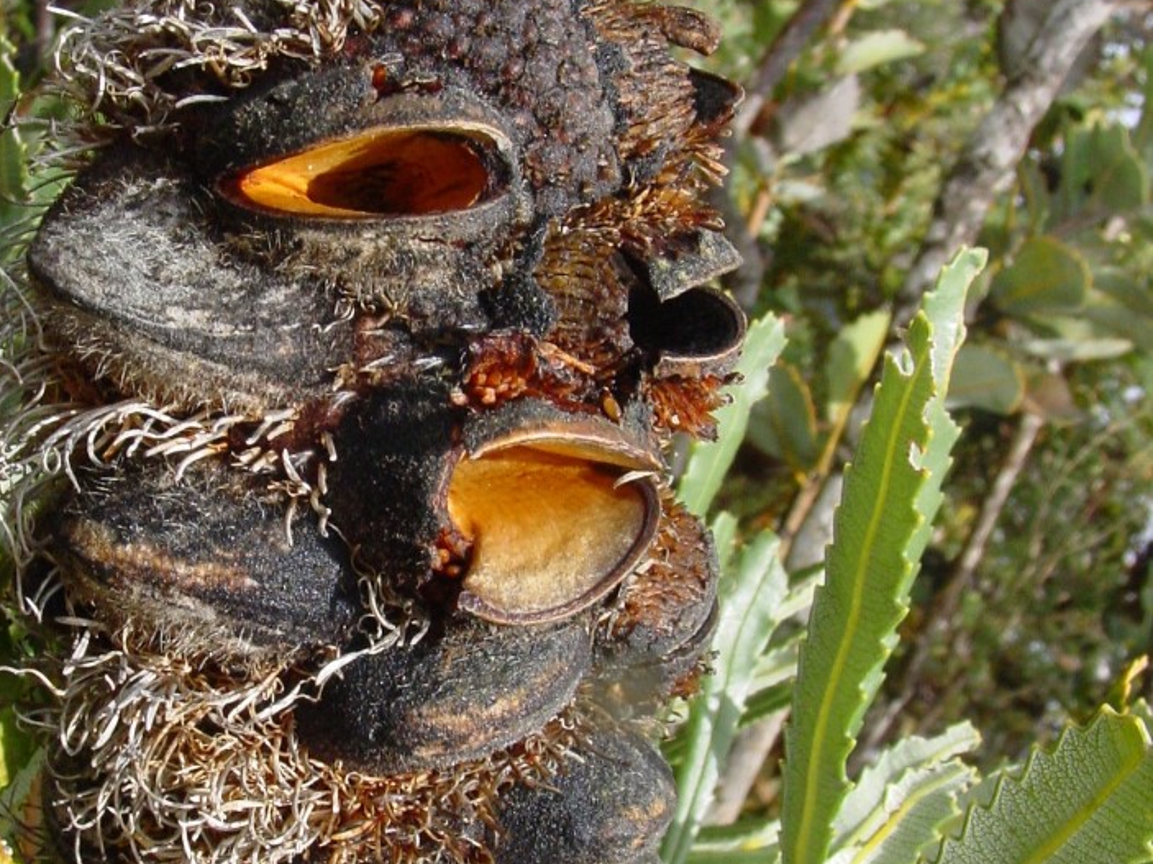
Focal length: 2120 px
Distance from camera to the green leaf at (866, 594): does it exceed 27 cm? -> nope
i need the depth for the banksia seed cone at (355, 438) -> Looks like 18.5 cm.
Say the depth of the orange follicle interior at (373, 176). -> Its depth is about 18.8 cm.
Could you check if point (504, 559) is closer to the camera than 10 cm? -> nope
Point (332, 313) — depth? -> Point (332, 313) sits about 18.6 cm away.
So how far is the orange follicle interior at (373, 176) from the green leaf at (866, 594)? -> I get 6.3 cm.
